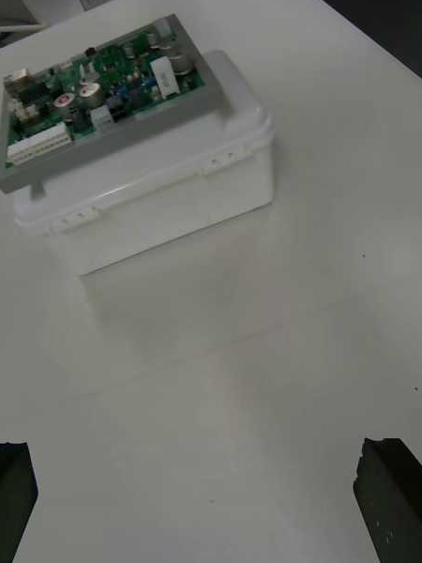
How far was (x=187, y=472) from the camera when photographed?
0.284 metres

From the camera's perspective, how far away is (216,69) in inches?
14.15

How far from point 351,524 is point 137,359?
0.212 m

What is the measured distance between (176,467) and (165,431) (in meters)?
0.030

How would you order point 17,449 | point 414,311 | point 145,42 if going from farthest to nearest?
point 145,42 > point 414,311 > point 17,449

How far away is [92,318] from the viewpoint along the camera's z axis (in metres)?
0.383

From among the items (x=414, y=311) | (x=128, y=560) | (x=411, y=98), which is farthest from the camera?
(x=411, y=98)

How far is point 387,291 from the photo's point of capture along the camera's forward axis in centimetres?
32.6

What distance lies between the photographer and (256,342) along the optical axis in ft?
1.076

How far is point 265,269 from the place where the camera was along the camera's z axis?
367 millimetres

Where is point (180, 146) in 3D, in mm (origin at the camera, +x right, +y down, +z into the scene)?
(-26, -114, 312)

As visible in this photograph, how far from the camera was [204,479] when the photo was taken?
278 millimetres

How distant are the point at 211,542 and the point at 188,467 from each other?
5.2 centimetres

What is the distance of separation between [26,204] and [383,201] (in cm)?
34.3

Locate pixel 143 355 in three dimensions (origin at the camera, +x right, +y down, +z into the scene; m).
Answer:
(-0.063, 0.070, 0.346)

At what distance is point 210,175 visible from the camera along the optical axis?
34.3 centimetres

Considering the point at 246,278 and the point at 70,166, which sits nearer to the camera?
the point at 70,166

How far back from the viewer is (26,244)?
47.2cm

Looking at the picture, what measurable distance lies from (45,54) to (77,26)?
112 mm

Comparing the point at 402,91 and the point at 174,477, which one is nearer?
the point at 174,477

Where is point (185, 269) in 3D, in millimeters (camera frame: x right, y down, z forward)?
(-27, -12, 390)

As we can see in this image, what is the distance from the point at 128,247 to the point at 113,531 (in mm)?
256

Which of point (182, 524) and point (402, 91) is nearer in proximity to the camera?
point (182, 524)
